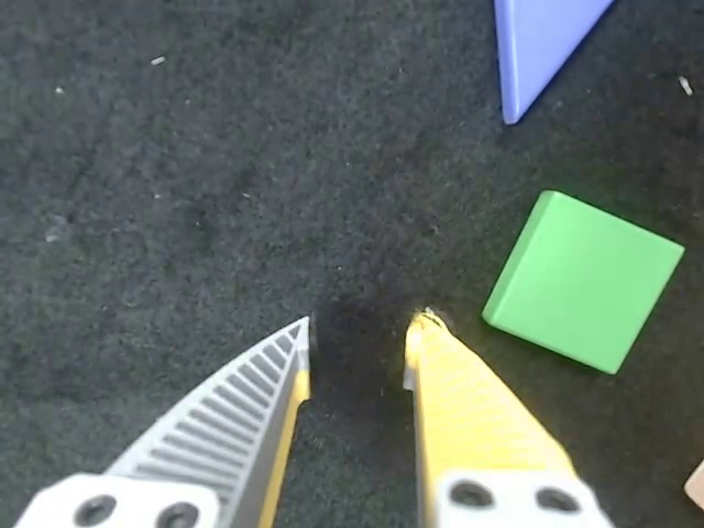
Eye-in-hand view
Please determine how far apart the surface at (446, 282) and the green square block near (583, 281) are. 3.5 cm
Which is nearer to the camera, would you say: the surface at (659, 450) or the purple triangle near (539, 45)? the purple triangle near (539, 45)
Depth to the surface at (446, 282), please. 14.2 cm
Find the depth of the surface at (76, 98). 13.6 cm
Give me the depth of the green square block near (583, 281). 13.2 cm
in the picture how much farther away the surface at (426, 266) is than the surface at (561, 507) 6.7 cm
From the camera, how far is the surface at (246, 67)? 13.2 cm
